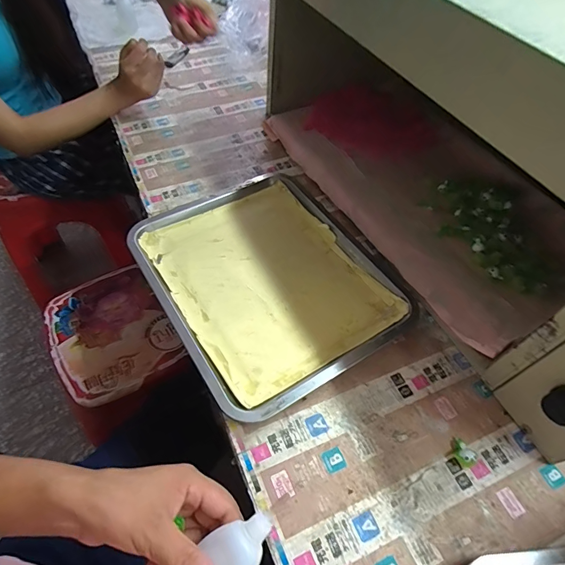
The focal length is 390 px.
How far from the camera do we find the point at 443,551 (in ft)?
1.101

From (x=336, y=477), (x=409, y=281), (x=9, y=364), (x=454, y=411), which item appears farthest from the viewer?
(x=9, y=364)

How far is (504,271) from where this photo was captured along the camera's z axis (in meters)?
0.498

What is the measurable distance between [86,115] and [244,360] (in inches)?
22.47

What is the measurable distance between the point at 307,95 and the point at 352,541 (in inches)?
27.34

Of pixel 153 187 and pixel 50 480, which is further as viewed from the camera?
pixel 153 187

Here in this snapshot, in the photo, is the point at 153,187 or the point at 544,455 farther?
the point at 153,187

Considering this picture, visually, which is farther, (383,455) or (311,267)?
(311,267)

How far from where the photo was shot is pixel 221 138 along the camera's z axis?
0.685 m

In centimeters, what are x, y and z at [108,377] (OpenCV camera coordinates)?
(-30.7, 16.7, 66.1)

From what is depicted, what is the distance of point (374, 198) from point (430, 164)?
125 millimetres

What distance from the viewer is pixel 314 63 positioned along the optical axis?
27.14 inches

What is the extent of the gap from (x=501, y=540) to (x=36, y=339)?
1.301 metres

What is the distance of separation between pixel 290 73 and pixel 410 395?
0.563m

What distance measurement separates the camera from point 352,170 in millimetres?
618

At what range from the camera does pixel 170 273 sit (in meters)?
0.492

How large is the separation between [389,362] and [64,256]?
1351mm

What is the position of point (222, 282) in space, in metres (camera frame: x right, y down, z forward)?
(-0.077, 0.000, 0.484)

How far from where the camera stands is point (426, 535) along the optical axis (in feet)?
1.119

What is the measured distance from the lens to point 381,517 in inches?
13.61

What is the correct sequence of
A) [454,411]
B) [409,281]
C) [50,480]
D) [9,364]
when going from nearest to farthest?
[50,480]
[454,411]
[409,281]
[9,364]

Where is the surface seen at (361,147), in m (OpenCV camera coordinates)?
(0.130, -0.226, 0.658)

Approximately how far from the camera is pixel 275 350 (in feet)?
1.415
